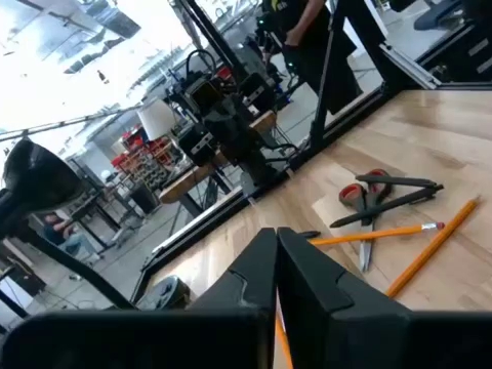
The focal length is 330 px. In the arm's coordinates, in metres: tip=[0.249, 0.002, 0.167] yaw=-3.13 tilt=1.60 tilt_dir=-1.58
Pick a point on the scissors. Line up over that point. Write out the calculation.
Scissors: at (362, 199)
Where the gripper would land: below the picture
Gap right in the picture ≈ 0.048 m
Gap up in the picture ≈ 0.340 m
Picture right, in the arm's axes = (cos(yaw), sin(yaw)) = (cos(-3.13), sin(-3.13)) = (-1.000, -0.012)
Picture up, in the arm's axes = (-sin(yaw), cos(yaw)) = (0.012, -1.000)
Move = gap right × picture right + gap up × picture up = 0.048 × (-1.000, -0.012) + 0.340 × (0.012, -1.000) = (-0.044, -0.341) m
Goal = tip + move = (0.249, 0.002) + (-0.044, -0.341) = (0.205, -0.339) m
Length of the move = √((-0.044)² + (-0.341)²) = 0.344 m
Lined up already (within 0.02 m)? 0.344 ≥ 0.02, so no
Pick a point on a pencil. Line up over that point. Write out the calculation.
Pencil: at (427, 252)
Where the gripper would land: below the picture
Gap right in the picture ≈ 0.062 m
Gap up in the picture ≈ 0.188 m
Picture right, in the arm's axes = (cos(yaw), sin(yaw)) = (cos(-3.13), sin(-3.13)) = (-1.000, -0.012)
Picture up, in the arm's axes = (-sin(yaw), cos(yaw)) = (0.012, -1.000)
Move = gap right × picture right + gap up × picture up = 0.062 × (-1.000, -0.012) + 0.188 × (0.012, -1.000) = (-0.060, -0.189) m
Goal = tip + move = (0.249, 0.002) + (-0.060, -0.189) = (0.189, -0.187) m
Length of the move = √((-0.060)² + (-0.189)²) = 0.198 m
Lined up already (within 0.02 m)? 0.198 ≥ 0.02, so no
